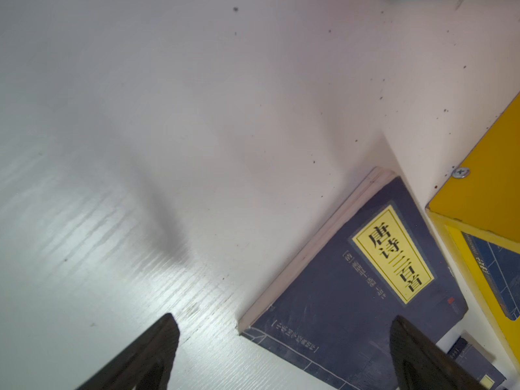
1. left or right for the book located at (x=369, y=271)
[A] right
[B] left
A
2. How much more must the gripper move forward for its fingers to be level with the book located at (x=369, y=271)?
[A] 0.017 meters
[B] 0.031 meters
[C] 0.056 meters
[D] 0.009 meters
C
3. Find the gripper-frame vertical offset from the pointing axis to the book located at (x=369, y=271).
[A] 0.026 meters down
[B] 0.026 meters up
A
